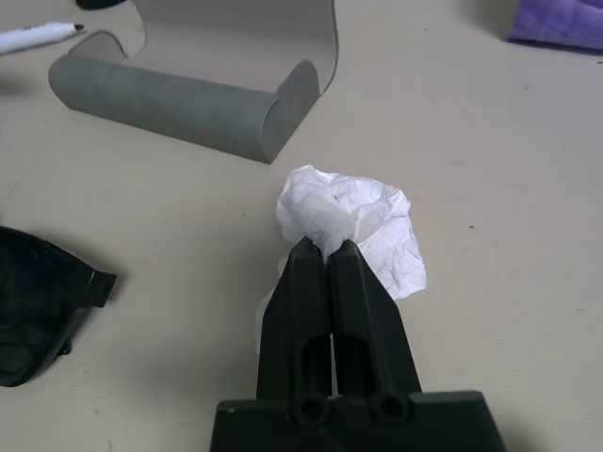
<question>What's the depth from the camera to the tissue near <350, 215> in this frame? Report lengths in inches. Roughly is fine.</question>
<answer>5</answer>
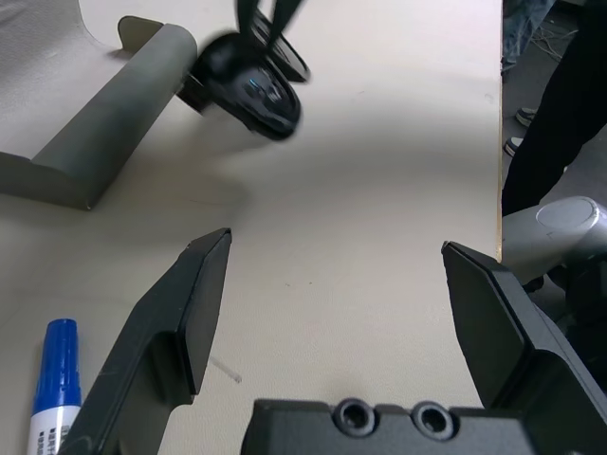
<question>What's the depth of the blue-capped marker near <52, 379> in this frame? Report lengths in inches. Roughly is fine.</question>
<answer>5</answer>
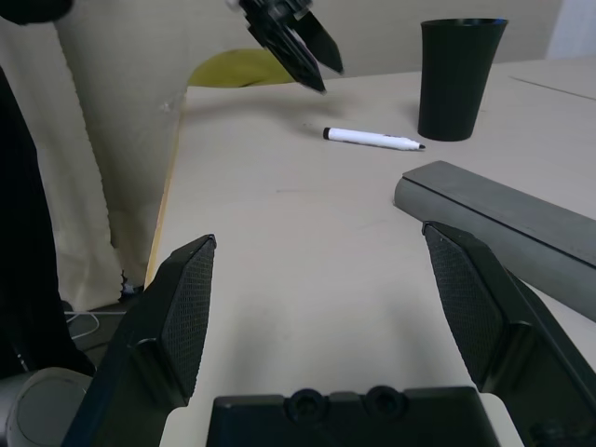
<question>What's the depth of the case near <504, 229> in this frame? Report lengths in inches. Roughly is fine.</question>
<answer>9</answer>
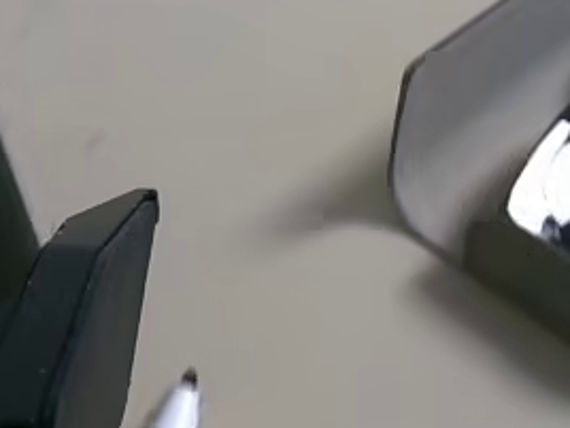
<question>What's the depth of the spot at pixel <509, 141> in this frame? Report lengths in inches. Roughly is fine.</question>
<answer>10</answer>
